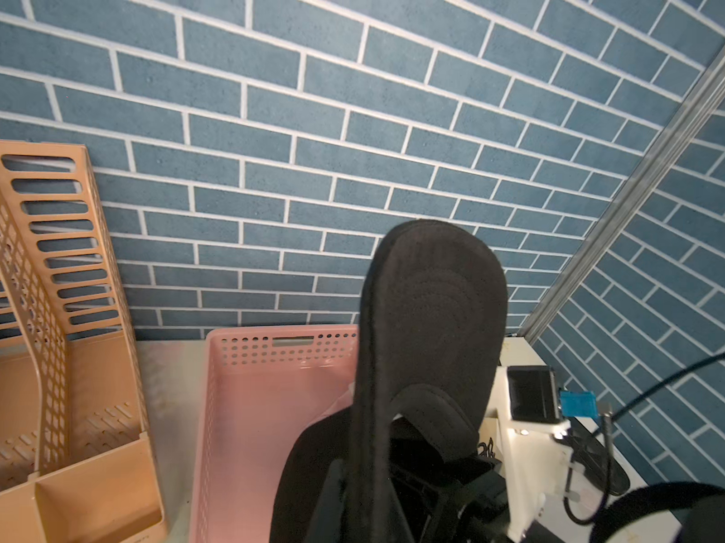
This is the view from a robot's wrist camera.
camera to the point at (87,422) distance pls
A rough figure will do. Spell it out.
thirty-seven centimetres
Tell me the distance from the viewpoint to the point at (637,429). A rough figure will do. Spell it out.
fifty-six centimetres
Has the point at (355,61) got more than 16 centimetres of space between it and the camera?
yep
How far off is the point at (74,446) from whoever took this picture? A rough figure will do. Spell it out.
thirty-five centimetres
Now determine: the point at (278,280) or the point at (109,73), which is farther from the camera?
the point at (278,280)
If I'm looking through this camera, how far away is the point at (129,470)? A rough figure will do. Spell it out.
thirty centimetres
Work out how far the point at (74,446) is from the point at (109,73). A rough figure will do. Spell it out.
forty centimetres
